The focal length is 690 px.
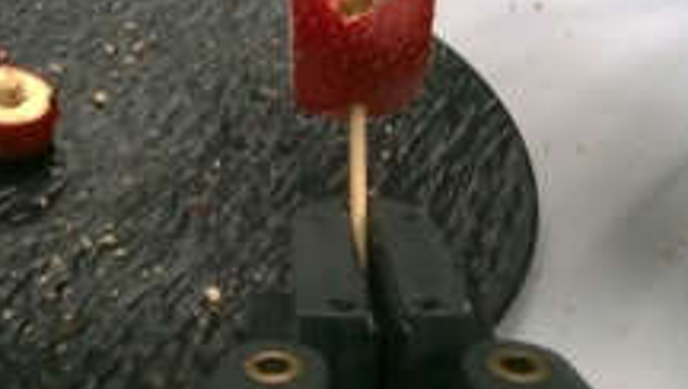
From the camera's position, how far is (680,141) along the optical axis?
291mm

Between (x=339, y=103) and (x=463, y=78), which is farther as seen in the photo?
(x=463, y=78)

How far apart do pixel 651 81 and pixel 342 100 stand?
0.264 meters

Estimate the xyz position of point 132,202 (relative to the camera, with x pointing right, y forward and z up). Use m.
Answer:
(-0.063, 0.202, -0.002)

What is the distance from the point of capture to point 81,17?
25.2 cm

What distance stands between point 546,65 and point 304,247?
0.250 metres

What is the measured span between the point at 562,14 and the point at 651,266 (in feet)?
0.530

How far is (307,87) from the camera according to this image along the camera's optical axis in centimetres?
9.8

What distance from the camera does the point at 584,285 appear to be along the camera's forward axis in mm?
224

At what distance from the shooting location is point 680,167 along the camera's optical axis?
0.912 ft

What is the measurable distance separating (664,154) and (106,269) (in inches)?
8.57

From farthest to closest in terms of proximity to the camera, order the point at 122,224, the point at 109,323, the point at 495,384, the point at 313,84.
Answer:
the point at 122,224 > the point at 109,323 > the point at 313,84 > the point at 495,384

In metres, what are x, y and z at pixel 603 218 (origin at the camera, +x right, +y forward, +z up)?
(0.090, 0.249, -0.009)

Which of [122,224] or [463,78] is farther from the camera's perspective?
[463,78]

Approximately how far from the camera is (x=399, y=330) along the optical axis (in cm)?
7.7

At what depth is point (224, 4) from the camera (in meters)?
0.274

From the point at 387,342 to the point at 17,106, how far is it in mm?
157

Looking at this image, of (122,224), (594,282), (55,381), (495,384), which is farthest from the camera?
(594,282)

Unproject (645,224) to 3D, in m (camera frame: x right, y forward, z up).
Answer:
(0.104, 0.250, -0.011)

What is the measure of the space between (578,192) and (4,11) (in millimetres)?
216

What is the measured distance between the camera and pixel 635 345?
8.29 inches

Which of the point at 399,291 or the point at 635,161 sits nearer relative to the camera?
the point at 399,291

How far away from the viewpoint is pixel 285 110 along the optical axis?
0.809ft
